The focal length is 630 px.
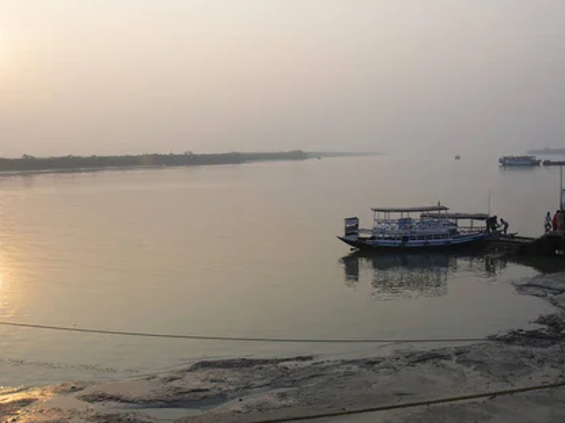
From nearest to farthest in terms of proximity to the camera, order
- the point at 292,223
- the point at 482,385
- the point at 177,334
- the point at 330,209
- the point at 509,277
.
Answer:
the point at 482,385 < the point at 177,334 < the point at 509,277 < the point at 292,223 < the point at 330,209

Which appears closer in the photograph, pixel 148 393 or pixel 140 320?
pixel 148 393

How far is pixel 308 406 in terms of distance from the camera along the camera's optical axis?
38.2ft

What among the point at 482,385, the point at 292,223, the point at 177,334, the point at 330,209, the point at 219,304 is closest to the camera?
the point at 482,385

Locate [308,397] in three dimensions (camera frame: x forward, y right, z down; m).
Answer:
(12.17, 0.51, 3.63)

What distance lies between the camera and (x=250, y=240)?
41125 millimetres

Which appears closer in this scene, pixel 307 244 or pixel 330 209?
pixel 307 244

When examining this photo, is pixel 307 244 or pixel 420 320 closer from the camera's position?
pixel 420 320

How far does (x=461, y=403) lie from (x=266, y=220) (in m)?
43.2

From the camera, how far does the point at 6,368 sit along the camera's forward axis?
1582 cm

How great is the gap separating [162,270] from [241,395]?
18404 mm

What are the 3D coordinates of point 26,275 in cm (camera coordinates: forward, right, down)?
(2995, -1222, 308)

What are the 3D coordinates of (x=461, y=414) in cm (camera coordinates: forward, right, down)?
(1076, 306, 348)

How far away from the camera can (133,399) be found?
1283 cm

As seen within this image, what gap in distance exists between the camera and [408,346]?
55.2 feet

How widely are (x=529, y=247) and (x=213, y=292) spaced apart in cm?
1821

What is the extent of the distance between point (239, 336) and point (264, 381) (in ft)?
16.3

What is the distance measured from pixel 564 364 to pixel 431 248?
2323 centimetres

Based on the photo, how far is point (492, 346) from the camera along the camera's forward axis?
15.6 meters

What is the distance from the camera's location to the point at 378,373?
1361 cm

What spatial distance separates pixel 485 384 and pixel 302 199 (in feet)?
215

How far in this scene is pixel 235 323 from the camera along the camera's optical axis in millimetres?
20287

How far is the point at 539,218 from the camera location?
52464 millimetres
